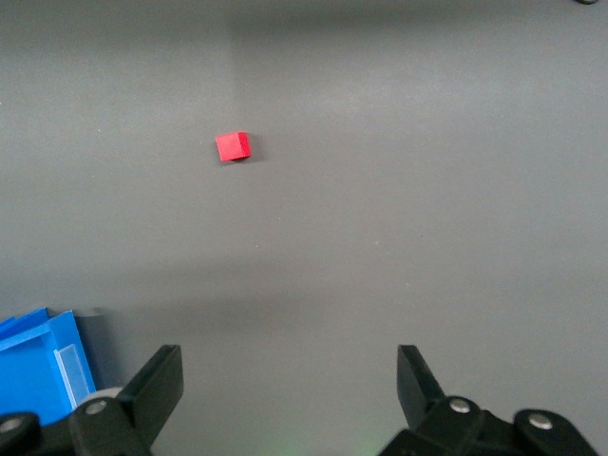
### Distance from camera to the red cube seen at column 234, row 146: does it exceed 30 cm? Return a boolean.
true

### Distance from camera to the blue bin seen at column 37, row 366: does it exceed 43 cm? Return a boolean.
true

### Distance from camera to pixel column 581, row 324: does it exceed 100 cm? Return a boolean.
false

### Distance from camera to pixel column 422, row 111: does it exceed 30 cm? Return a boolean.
true

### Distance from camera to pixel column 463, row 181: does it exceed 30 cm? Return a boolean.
true

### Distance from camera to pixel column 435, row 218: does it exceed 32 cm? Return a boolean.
true

